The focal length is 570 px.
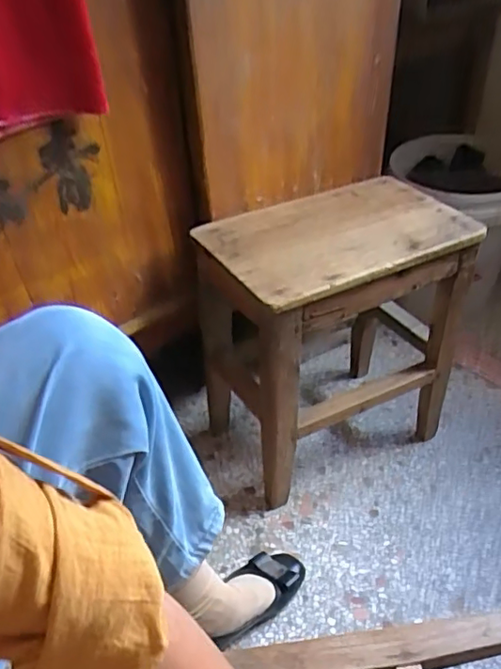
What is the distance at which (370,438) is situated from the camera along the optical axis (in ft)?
3.208

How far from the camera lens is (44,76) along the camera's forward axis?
66.5 centimetres

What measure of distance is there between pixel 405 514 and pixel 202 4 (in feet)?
2.194

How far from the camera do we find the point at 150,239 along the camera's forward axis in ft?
2.672

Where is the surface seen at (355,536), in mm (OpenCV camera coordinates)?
(157, 303, 791)

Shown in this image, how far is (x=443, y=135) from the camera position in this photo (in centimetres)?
132.7

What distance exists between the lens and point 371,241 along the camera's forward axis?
785 millimetres

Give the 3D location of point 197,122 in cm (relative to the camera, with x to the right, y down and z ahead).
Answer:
(-5.8, -21.7, 79.9)

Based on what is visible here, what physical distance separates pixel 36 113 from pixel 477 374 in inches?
32.39

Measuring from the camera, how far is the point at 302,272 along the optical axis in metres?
0.720

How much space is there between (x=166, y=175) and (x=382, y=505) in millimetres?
530

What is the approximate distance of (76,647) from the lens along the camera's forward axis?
23.1cm

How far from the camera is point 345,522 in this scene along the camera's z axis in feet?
2.671

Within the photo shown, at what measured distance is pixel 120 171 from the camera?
30.37 inches

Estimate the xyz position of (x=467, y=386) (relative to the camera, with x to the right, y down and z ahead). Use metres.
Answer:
(0.405, 0.114, 1.075)

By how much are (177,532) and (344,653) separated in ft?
0.630

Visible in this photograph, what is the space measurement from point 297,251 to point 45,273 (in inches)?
11.76
